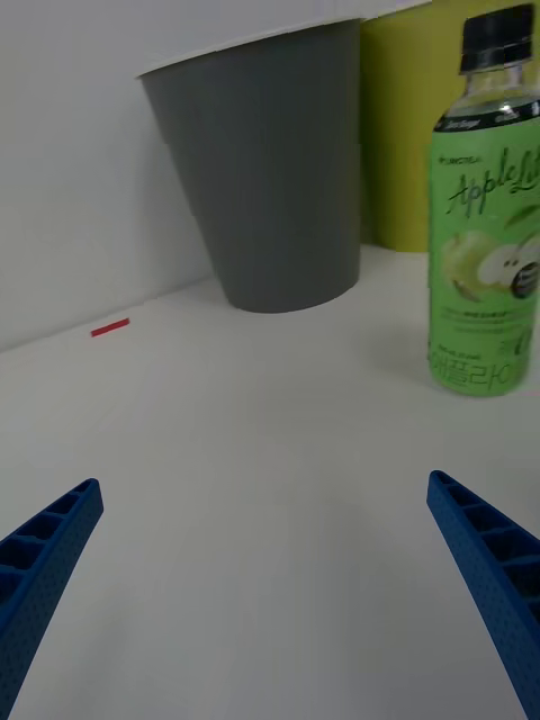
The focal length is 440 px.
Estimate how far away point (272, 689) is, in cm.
16.4
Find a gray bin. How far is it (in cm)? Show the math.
Location: (269, 159)
Edge pixels: (248, 44), (316, 304)
Apparent size = √((316 - 248)² + (304 - 44)²) = 269 px
Real size ≈ 22.4 cm
Depth = focal length · real size / apparent size = 440 · 22.4 / 269 = 36.6 cm
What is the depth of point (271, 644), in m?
0.179
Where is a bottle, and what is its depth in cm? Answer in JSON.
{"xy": [484, 169], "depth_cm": 21.5}
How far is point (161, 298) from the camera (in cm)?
55.6
